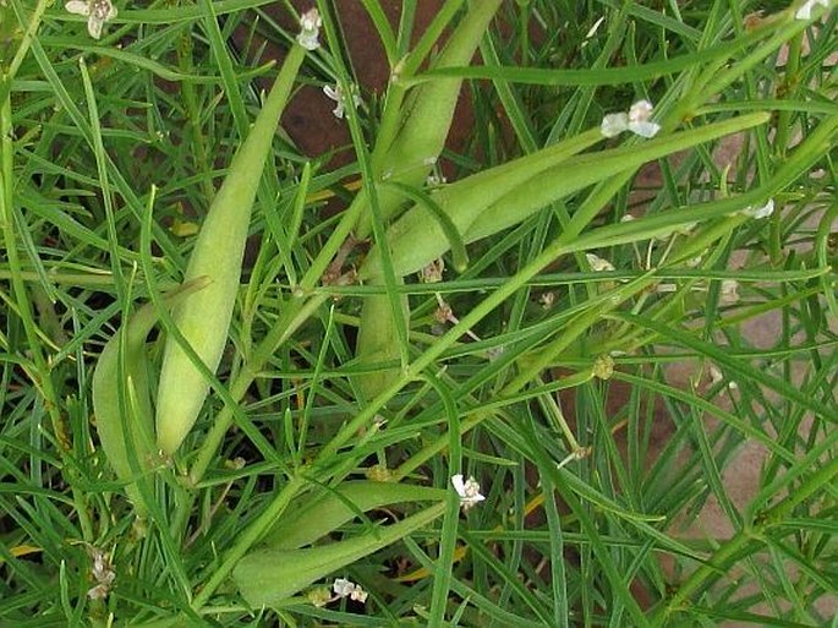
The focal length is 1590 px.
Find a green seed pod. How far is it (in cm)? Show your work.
Pixel: (219, 272)
Edges: (164, 448), (296, 44)
Apparent size = √((296 - 164)² + (448 - 44)²) = 425 px
Actual size ≈ 8.4 cm
Depth = focal length · actual size / apparent size = 1590 · 8.4 / 425 = 31.4 cm
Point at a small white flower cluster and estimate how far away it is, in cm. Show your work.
Pixel: (631, 121)
Edges: (600, 126), (660, 125)
Apparent size = √((660 - 600)² + (126 - 125)²) = 60 px
Actual size ≈ 1.0 cm
Depth = focal length · actual size / apparent size = 1590 · 1.0 / 60 = 26.5 cm
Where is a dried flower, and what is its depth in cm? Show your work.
Pixel: (100, 574)
Edges: (100, 550), (100, 599)
Apparent size = 599 - 550 = 49 px
Actual size ≈ 1.1 cm
Depth = focal length · actual size / apparent size = 1590 · 1.1 / 49 = 35.7 cm
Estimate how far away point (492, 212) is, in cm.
29.9
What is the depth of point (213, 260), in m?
0.313
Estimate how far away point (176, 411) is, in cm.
32.9
